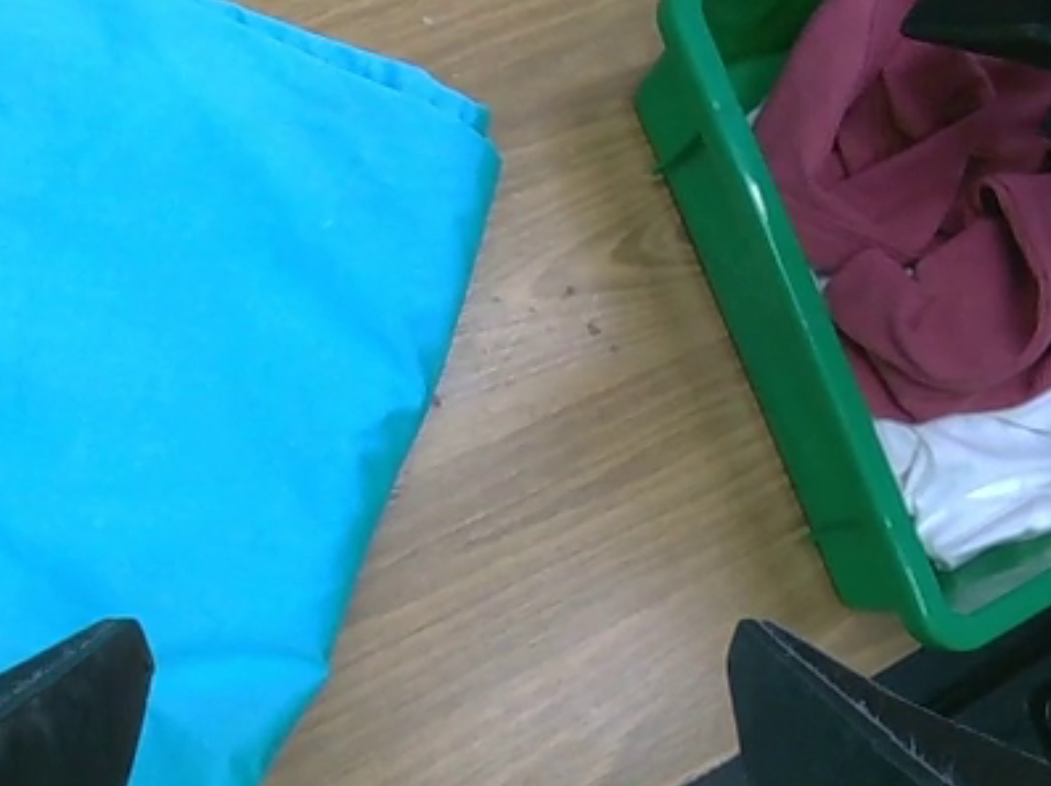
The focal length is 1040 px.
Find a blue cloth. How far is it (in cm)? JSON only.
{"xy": [123, 363], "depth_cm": 30.6}
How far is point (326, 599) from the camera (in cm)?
31.4
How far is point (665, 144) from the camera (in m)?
0.39
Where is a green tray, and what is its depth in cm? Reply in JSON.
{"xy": [734, 11], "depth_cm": 36.5}
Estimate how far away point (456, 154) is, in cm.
33.6
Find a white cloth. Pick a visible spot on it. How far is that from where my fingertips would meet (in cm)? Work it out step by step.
Where the fingertips would meet: at (436, 646), depth ≈ 14.9 cm
White cloth: at (994, 477), depth ≈ 40.7 cm
Forward = object depth − fingertip depth = 40.7 − 14.9 = 25.8 cm
Right of the fingertips ≈ 20.9 cm
Down from the fingertips ≈ -3.4 cm
Total distance = √(forward² + right² + down²) = √(25.8² + 20.9² + (-3.4)²) = 33.4 cm
